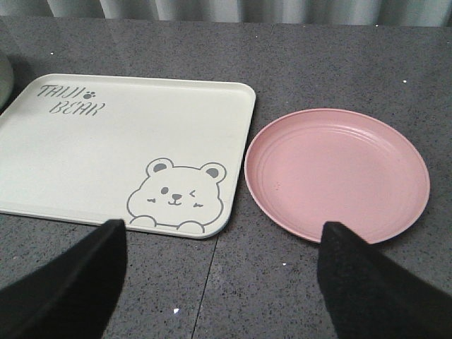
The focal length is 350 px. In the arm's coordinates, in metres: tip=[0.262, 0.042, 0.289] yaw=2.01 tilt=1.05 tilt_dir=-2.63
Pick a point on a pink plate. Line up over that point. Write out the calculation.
Pink plate: pixel (322, 165)
Going straight down, the gripper lands: below the image
Gap right in the image ≈ 0.092 m
Gap up in the image ≈ 0.208 m
Image right, in the arm's axes = (cos(yaw), sin(yaw)) = (cos(2.01), sin(2.01)) = (-0.425, 0.905)
Image up, in the arm's axes = (-sin(yaw), cos(yaw)) = (-0.905, -0.425)
Move = gap right × image right + gap up × image up = 0.092 × (-0.425, 0.905) + 0.208 × (-0.905, -0.425) = (-0.227, -0.005) m
Target = tip + move = (0.262, 0.042) + (-0.227, -0.005) = (0.035, 0.037) m
Distance to move = √((-0.227)² + (-0.005)²) = 0.227 m
Lined up already (within 0.02 m)? 0.227 ≥ 0.02, so no
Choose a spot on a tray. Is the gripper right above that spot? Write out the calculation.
Tray: pixel (145, 152)
Going straight down, the gripper lands: below the image
Gap right in the image ≈ -0.132 m
Gap up in the image ≈ 0.246 m
Image right, in the arm's axes = (cos(yaw), sin(yaw)) = (cos(2.01), sin(2.01)) = (-0.425, 0.905)
Image up, in the arm's axes = (-sin(yaw), cos(yaw)) = (-0.905, -0.425)
Move = gap right × image right + gap up × image up = -0.132 × (-0.425, 0.905) + 0.246 × (-0.905, -0.425) = (-0.167, -0.224) m
Target = tip + move = (0.262, 0.042) + (-0.167, -0.224) = (0.095, -0.182) m
Distance to move = √((-0.167)² + (-0.224)²) = 0.279 m
Lined up (within 0.02 m)? 0.279 ≥ 0.02, so no
